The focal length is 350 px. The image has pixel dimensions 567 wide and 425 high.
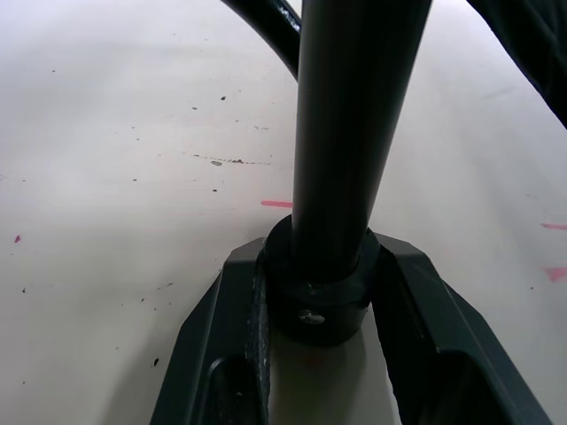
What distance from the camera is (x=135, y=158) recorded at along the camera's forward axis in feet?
0.427

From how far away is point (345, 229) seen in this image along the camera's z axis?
67 mm

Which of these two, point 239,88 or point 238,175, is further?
point 239,88

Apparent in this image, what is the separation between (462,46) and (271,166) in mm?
160

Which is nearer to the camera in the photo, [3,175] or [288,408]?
[288,408]

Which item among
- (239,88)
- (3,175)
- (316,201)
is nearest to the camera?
(316,201)

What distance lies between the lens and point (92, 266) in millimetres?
100

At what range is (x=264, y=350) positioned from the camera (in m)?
0.069

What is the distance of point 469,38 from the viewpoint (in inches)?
8.53

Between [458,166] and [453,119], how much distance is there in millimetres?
33

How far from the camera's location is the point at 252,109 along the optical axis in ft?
0.503

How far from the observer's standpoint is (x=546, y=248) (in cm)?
11.3

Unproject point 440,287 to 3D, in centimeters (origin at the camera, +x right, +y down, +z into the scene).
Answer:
(3.0, 1.4, 6.7)

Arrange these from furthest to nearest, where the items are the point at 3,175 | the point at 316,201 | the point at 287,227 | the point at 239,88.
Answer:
the point at 239,88 > the point at 3,175 > the point at 287,227 > the point at 316,201

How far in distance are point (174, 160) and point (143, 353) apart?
0.232ft

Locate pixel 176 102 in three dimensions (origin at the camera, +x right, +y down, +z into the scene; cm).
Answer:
(-4.8, -4.9, 15.4)

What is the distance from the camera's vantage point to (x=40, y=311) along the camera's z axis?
0.300 ft

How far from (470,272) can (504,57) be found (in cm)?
16.2

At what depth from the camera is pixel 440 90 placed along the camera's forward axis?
17.4cm

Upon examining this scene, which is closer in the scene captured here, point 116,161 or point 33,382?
point 33,382

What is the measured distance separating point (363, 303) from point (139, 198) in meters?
0.082

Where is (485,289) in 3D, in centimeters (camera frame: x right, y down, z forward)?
(6.0, 2.2, 10.2)

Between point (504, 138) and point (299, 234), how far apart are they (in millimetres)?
128
